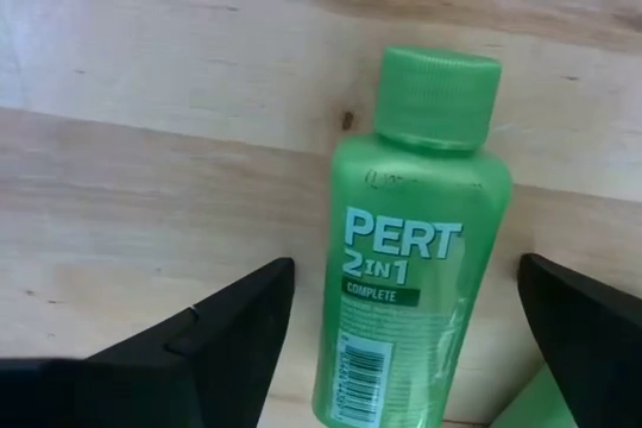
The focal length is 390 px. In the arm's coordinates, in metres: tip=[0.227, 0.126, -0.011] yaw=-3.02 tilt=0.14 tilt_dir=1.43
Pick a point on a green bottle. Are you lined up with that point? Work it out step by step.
Green bottle: at (404, 249)
Going straight down, the gripper lands at: (413, 279)
Error right in the picture ≈ -0.005 m
Error up in the picture ≈ 0.028 m
Picture right, in the arm's axes = (cos(yaw), sin(yaw)) = (cos(-3.02), sin(-3.02)) = (-0.993, -0.121)
Picture up, in the arm's axes = (-sin(yaw), cos(yaw)) = (0.121, -0.993)
Move = error right × picture right + error up × picture up = -0.005 × (-0.993, -0.121) + 0.028 × (0.121, -0.993) = (0.008, -0.027) m
New position = tip + move = (0.227, 0.126) + (0.008, -0.027) = (0.235, 0.099) m
Length of the move = √(0.008² + (-0.027)²) = 0.028 m
Lined up (within 0.02 m)? 0.028 ≥ 0.02, so no
